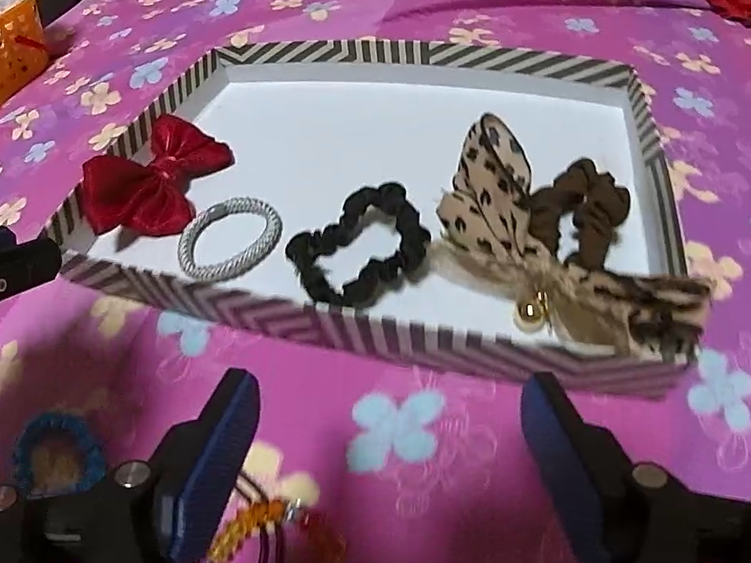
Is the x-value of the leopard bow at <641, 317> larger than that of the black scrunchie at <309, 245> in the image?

Yes

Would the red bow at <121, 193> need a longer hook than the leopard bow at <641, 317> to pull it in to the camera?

Yes

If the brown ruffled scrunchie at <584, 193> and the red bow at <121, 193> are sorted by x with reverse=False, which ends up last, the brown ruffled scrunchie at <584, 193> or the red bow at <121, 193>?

The brown ruffled scrunchie

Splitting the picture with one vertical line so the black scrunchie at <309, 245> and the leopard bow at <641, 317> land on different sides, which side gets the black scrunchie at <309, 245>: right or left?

Left

